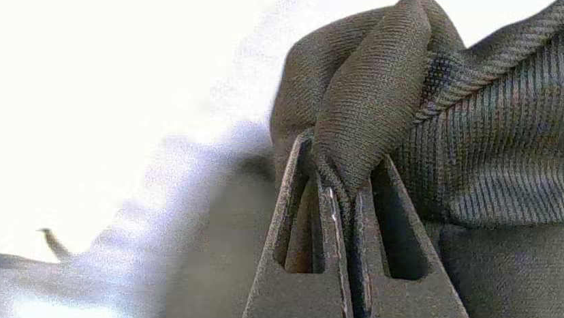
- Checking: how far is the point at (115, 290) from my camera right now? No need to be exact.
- 0.23 metres.
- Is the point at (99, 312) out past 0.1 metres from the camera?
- Yes.
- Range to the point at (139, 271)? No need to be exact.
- 0.23 metres.
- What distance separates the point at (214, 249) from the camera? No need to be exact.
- 0.23 metres.
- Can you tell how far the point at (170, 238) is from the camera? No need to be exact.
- 0.23 metres.
